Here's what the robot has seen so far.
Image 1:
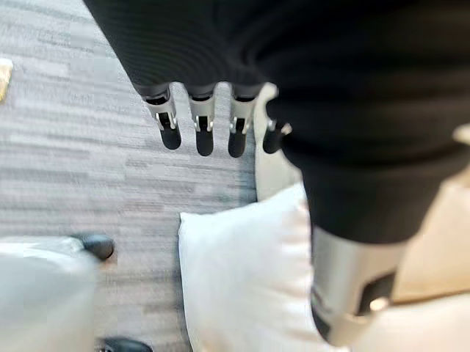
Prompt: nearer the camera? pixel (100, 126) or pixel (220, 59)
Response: pixel (220, 59)

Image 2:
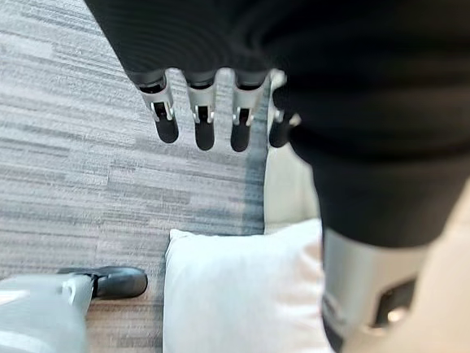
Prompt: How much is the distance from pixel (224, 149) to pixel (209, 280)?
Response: 35 cm

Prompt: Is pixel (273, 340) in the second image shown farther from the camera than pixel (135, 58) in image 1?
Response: yes

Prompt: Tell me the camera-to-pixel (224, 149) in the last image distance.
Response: 65 cm

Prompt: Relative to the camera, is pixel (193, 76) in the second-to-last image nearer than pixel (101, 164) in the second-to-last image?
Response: yes

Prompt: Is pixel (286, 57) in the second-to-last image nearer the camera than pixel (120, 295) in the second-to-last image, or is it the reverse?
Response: pixel (286, 57) in the second-to-last image

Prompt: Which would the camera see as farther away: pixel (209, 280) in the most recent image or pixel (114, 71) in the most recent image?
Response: pixel (114, 71) in the most recent image

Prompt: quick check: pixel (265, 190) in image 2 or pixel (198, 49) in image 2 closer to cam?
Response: pixel (198, 49) in image 2

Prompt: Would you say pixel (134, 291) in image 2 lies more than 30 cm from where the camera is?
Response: yes

